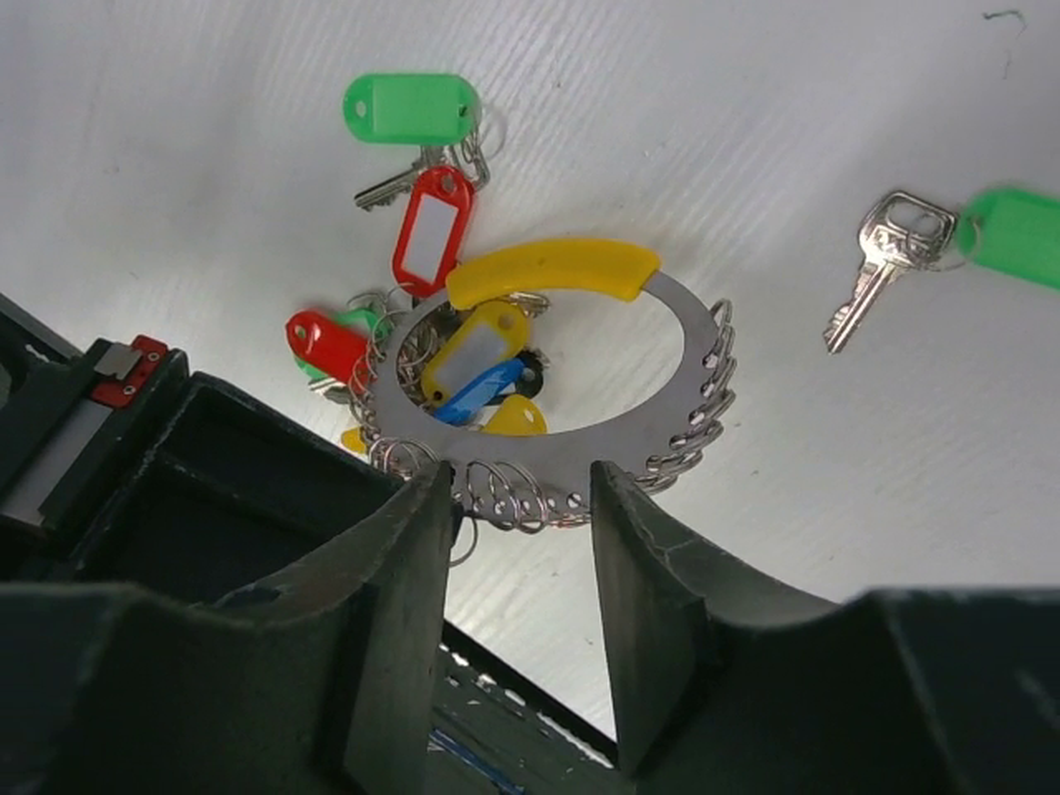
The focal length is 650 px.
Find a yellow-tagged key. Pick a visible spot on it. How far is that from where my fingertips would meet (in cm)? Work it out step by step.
Where the fingertips would meet: at (521, 472), depth ≈ 14.9 cm
Yellow-tagged key: at (494, 332), depth ≈ 22.3 cm
Forward = object depth - fingertip depth = 22.3 - 14.9 = 7.4 cm
Right of the fingertips ≈ -1.0 cm
Down from the fingertips ≈ -4.0 cm
Distance = sqrt(forward^2 + right^2 + down^2) = sqrt(7.4^2 + (-1.0)^2 + (-4.0)^2) = 8.5 cm
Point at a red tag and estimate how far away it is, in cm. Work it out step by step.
Location: (443, 194)
Edges: (414, 295), (451, 167)
Apparent span = sqrt((451 - 414)^2 + (295 - 167)^2) = 133 px
Physical span ≈ 4.7 cm
Depth = focal length * physical span / apparent span = 650 * 4.7 / 133 = 23.0 cm
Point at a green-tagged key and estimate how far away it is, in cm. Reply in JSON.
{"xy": [391, 108], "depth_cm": 21.7}
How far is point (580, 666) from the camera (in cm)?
30.6
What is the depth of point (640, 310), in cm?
22.6
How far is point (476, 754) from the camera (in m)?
0.349
